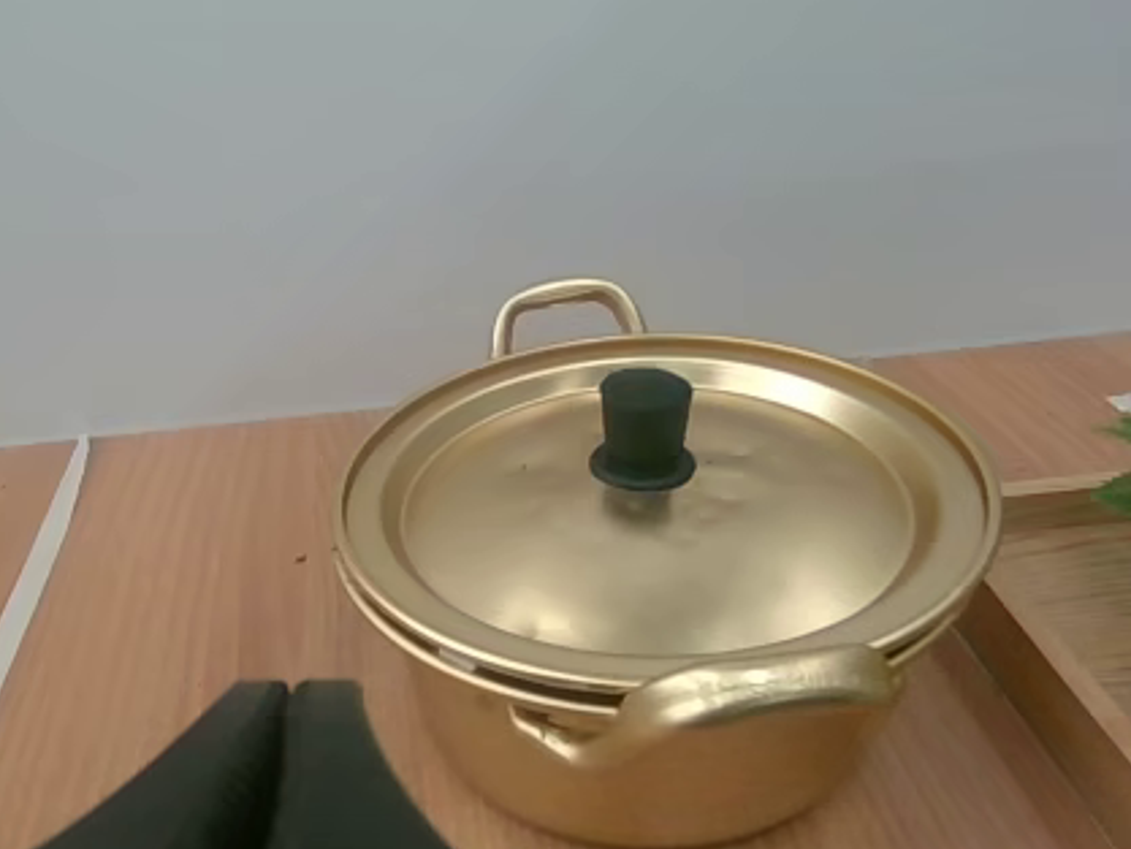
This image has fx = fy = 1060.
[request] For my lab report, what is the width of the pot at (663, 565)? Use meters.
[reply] 0.17 meters
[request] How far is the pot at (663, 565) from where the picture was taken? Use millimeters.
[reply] 251 millimeters
